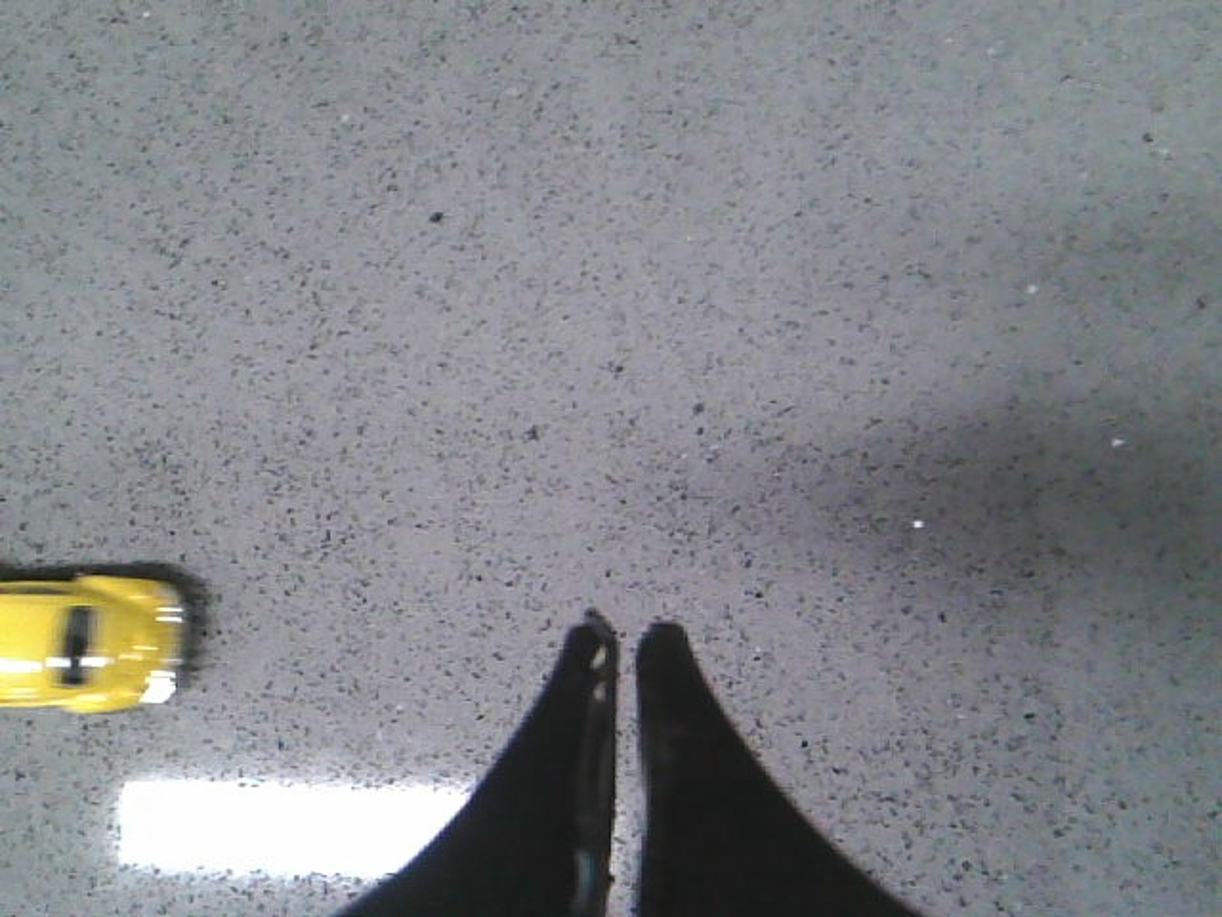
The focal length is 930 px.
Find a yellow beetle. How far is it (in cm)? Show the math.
Location: (90, 644)
Opposite edges: (92, 575), (92, 711)
Apparent span = 711 - 575 = 136 px
Physical span ≈ 4.5 cm
Distance from the camera = focal length × physical span / apparent span = 930 × 4.5 / 136 = 30.8 cm
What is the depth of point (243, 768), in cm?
32.6
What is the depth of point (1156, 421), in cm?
30.6
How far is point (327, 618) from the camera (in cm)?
33.1
